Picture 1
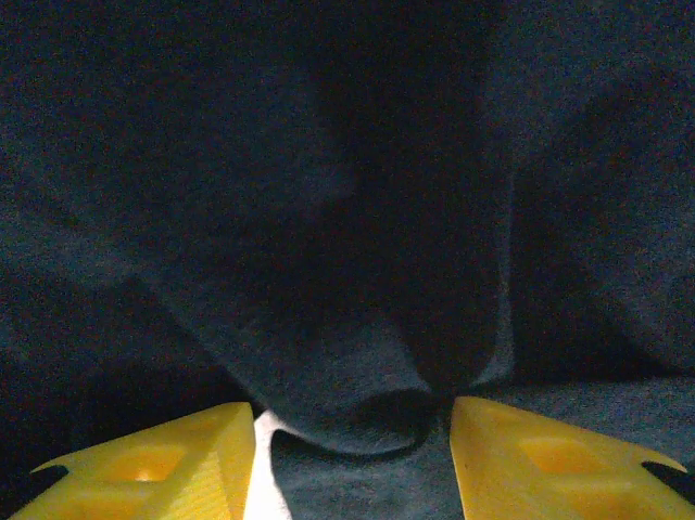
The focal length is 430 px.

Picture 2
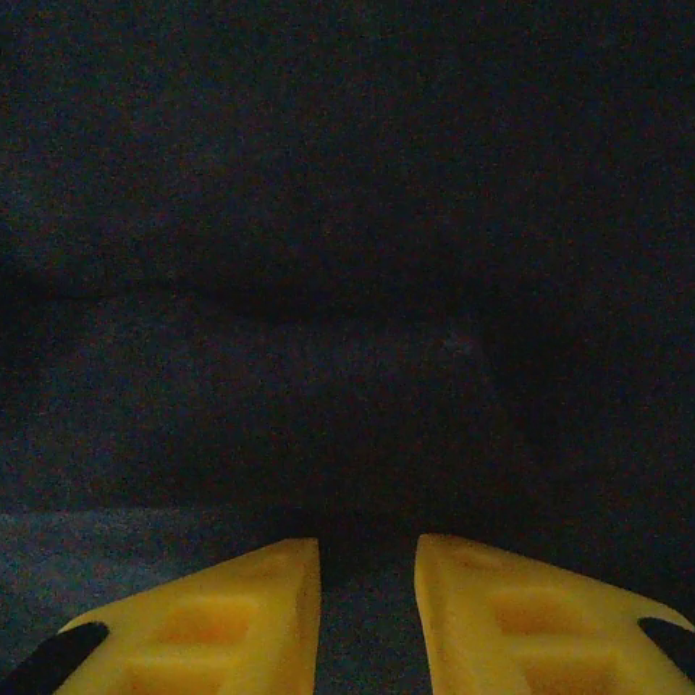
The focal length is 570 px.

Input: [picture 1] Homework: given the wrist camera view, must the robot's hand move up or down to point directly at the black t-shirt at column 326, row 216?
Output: Nudge it up.
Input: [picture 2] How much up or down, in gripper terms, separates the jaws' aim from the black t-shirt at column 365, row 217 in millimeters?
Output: 56 millimetres up in the wrist view.
